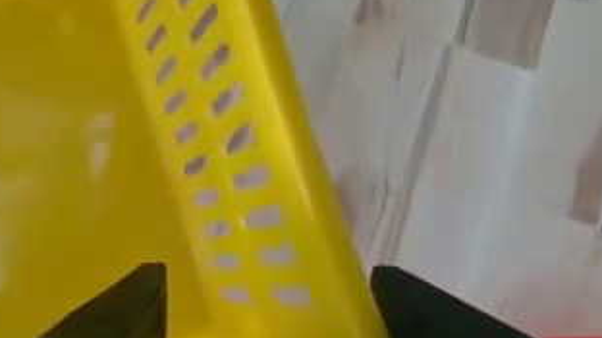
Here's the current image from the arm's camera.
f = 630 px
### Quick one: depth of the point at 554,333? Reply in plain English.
Depth: 285 millimetres.

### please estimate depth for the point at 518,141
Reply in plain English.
Its depth is about 302 millimetres.

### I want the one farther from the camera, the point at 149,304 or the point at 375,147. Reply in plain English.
The point at 375,147, I'd say.

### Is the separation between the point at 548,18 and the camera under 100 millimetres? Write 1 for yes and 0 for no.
0

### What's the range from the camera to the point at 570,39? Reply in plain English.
Depth: 316 millimetres.

